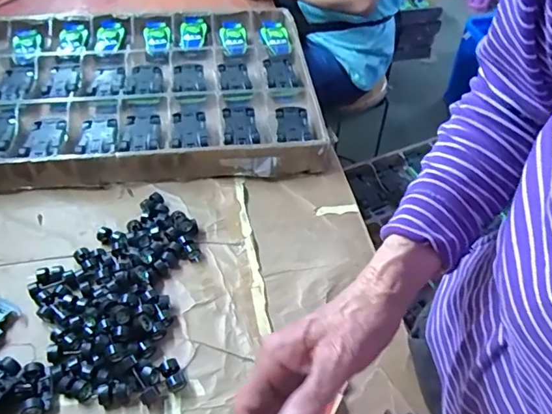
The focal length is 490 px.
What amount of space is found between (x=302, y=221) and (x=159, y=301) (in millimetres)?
237

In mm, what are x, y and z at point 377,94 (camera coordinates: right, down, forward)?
(295, -327, 1437)

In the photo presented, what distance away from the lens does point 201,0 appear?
1413 millimetres

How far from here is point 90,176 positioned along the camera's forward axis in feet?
2.425

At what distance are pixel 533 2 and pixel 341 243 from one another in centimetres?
44.6

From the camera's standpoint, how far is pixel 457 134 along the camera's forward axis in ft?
1.264

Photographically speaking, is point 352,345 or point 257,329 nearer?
point 352,345

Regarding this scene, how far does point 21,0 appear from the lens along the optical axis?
1.234 metres

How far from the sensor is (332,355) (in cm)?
29.8

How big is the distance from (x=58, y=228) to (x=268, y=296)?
325mm

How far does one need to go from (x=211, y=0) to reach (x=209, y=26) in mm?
405

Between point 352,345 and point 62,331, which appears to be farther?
point 62,331

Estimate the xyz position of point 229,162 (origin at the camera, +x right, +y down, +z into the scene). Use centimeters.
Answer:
(-7.2, -6.8, 75.5)

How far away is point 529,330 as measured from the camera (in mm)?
241

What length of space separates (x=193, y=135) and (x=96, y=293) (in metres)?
0.300

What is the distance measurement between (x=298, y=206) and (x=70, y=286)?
0.332 metres

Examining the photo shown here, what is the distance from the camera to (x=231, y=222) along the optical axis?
27.85 inches

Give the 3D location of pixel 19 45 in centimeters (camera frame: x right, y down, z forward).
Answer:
(-51.3, -32.2, 99.2)

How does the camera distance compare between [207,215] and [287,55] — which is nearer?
[207,215]

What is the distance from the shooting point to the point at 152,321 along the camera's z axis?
1.859 ft

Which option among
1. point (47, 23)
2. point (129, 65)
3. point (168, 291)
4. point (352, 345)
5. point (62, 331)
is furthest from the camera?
point (47, 23)

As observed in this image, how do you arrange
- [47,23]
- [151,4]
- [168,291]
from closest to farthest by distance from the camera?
[168,291]
[47,23]
[151,4]

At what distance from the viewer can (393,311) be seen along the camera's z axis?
330mm
